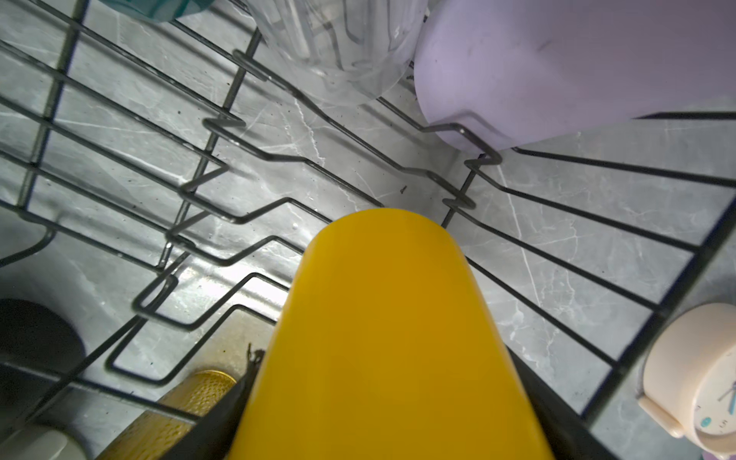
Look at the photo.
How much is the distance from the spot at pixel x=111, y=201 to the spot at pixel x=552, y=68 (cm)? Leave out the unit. 24
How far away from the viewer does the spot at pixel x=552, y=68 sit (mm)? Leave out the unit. 74
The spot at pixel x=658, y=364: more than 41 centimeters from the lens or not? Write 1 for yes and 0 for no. 0
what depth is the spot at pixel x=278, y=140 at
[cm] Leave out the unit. 17
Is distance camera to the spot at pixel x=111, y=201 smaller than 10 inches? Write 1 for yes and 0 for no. 1
